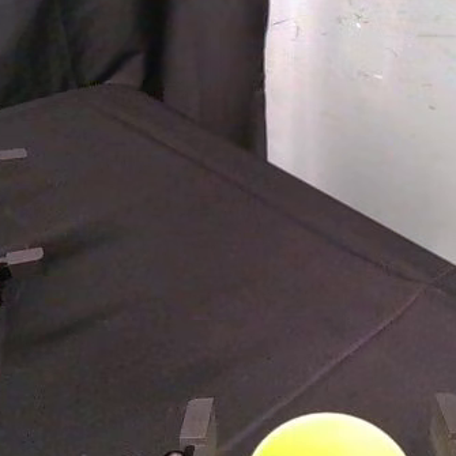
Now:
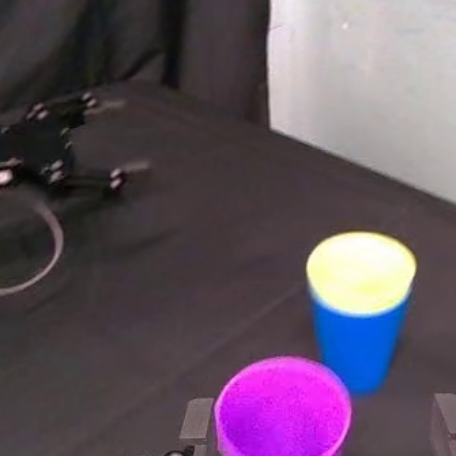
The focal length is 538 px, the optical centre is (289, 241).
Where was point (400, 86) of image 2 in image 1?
[422, 101]
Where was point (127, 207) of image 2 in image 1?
[58, 269]
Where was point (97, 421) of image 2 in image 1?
out of view
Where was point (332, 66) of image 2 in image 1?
[342, 71]
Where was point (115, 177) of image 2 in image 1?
out of view
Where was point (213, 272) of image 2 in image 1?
[148, 386]
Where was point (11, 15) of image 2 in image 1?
out of view
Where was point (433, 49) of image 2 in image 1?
out of view
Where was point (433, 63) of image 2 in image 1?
out of view
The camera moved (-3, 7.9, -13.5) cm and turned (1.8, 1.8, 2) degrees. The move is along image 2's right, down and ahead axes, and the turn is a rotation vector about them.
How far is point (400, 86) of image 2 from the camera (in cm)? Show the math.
Same point in image 1: (422, 101)
Lens distortion: small
With the camera's turn undone = (422, 101) rotated by (-1.8, -1.8, -2) degrees = (399, 116)
Shift in y = 116 - 86 = 30 px
Pixels from centre = 116 - 241 = -125 px
Depth = (focal length * move down - pixels from centre * move ahead) / shift = (538 * 7.9 - (-125) * (-13.5)) / 30 = (4250.2 - 1687.5) / 30 = 2562.7 / 30 = 85.4 cm
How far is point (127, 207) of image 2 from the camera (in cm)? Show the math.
Same point in image 1: (58, 269)
Lens distortion: small
With the camera's turn undone = (58, 269) rotated by (-1.8, -1.8, -2) degrees = (39, 295)
Shift in x = 39 - 127 = -88 px
Pixels from centre = 39 - 289 = -250 px
Depth = (focal length * move right - pixels from centre * move ahead) / shift = (538 * (-3) - (-250) * (-13.5)) / (-88) = (-1614 - 3375) / (-88) = -4989 / (-88) = 56.7 cm
